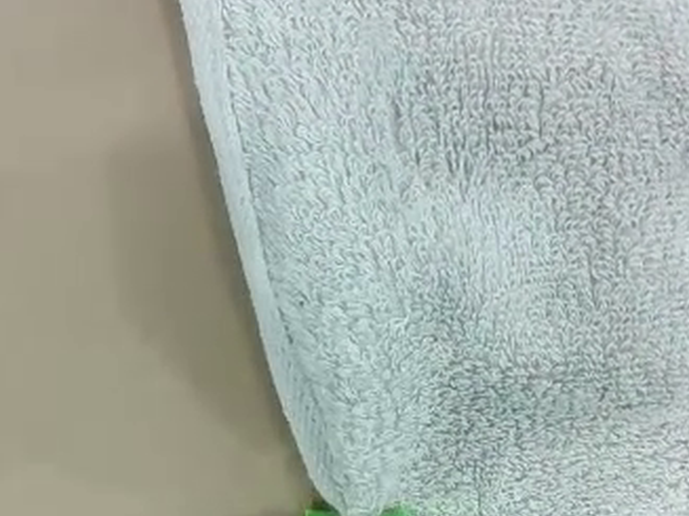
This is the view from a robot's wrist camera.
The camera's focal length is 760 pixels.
Prompt: Find the real distance, not the image one, between the spot at pixel (458,453) and the spot at pixel (192,382).
Response: 2.1 inches

Prompt: Guess how far the spot at pixel (538,420) is from the lens.
Response: 5.8 inches

Prompt: Camera-to-spot at pixel (32,199) range?
Response: 5.1 inches

